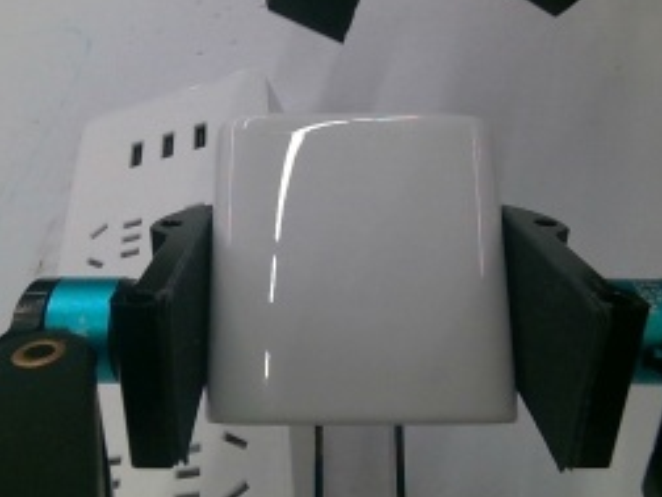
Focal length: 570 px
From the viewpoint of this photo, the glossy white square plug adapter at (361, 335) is 7.7 centimeters away.
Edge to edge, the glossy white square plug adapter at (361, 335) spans 4.1 centimeters.
